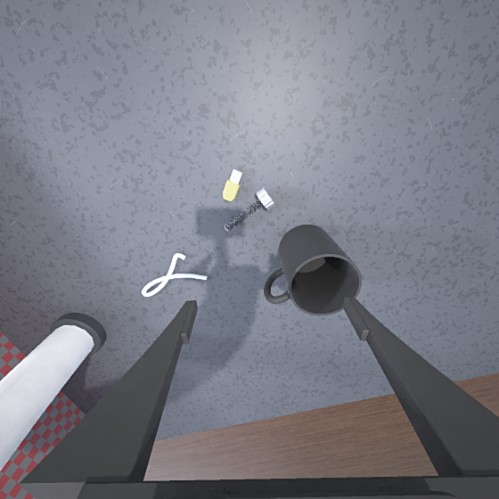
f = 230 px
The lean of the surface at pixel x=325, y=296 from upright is 0°.
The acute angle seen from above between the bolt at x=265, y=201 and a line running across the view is 38°.
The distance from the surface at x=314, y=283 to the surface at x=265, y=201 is 13.8 centimetres.
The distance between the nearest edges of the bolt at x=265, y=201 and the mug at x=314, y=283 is 4.8 centimetres.
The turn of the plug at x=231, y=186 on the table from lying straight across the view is 68°.
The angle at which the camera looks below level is 66°.
